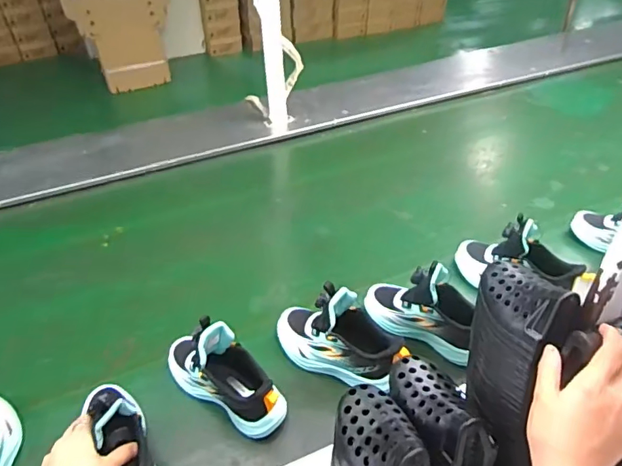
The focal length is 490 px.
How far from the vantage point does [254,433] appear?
0.636m

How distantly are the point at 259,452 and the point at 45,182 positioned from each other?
77.5cm

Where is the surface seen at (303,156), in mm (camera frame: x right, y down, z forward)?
(-19, -183, 1174)

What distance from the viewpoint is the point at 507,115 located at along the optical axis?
1327mm

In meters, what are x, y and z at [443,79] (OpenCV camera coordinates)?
(0.402, -0.466, 1.501)

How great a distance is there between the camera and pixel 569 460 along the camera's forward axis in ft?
1.339

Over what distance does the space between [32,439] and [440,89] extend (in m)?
1.277

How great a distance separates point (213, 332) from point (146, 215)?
45.2 cm

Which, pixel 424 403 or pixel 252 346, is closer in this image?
pixel 424 403

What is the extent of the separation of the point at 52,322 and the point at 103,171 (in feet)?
1.374

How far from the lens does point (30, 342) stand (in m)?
0.758

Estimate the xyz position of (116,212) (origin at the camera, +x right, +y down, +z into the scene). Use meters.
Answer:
(-0.395, -0.042, 0.997)

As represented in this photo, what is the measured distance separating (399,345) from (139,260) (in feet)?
1.651

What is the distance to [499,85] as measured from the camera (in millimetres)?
1455

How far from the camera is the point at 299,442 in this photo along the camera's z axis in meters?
0.634

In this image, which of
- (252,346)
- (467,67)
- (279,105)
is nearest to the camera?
(252,346)

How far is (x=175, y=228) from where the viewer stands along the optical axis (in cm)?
97.3

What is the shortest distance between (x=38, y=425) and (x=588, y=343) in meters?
0.673

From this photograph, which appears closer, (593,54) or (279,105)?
(279,105)

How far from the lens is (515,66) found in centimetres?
159.4

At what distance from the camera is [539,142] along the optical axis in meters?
1.222

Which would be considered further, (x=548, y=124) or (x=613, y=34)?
(x=613, y=34)

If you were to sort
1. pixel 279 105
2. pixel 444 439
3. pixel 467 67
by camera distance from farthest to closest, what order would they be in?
pixel 467 67, pixel 279 105, pixel 444 439
